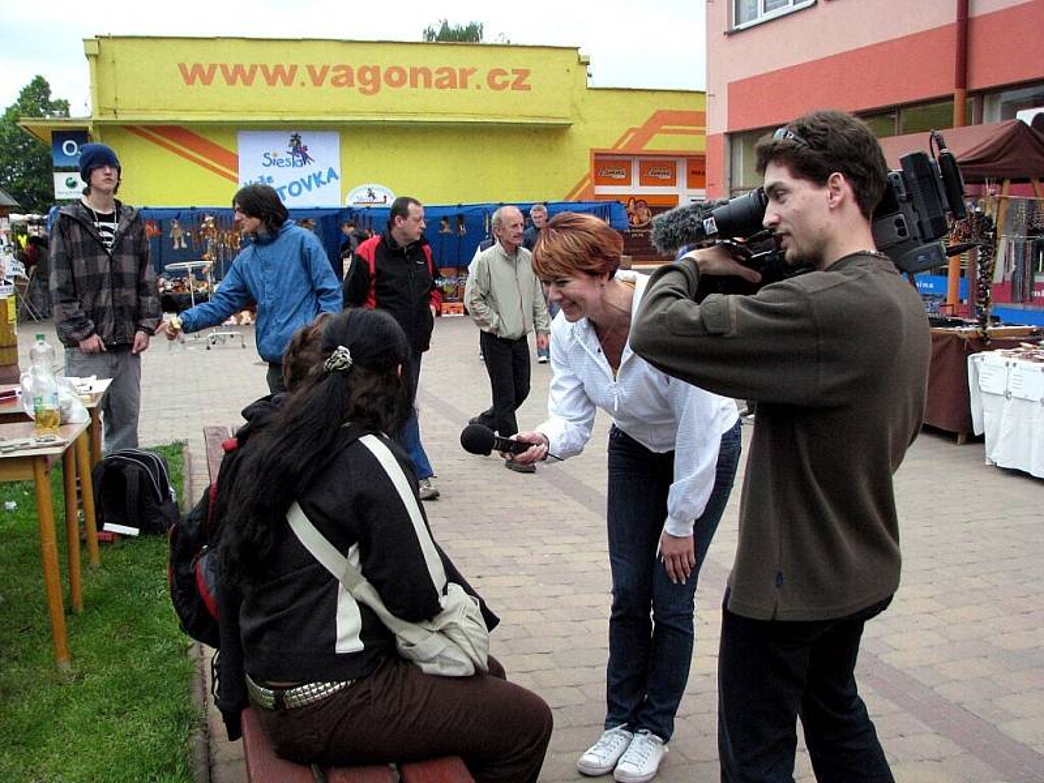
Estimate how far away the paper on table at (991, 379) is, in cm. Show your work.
Edges: (997, 360), (997, 395)
Physical span ≈ 25.2 cm
Span in the image = 395 − 360 = 35 px
Focal length ≈ 1060 px
Distance = focal length × physical span ÷ span in the image = 1060 × 25.2 ÷ 35 = 763.2 cm
